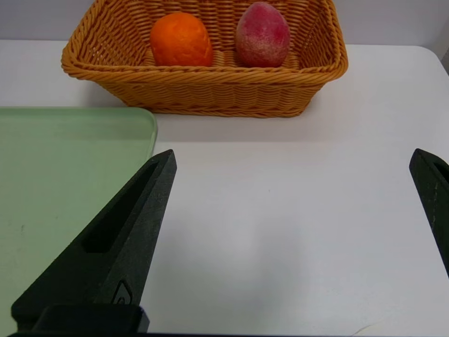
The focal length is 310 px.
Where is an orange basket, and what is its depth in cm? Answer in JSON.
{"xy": [226, 89], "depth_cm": 33.2}
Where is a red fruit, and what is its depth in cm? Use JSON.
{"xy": [261, 31], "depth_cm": 37.4}
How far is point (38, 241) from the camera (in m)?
0.280
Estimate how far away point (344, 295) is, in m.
0.264
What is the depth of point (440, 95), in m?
0.437
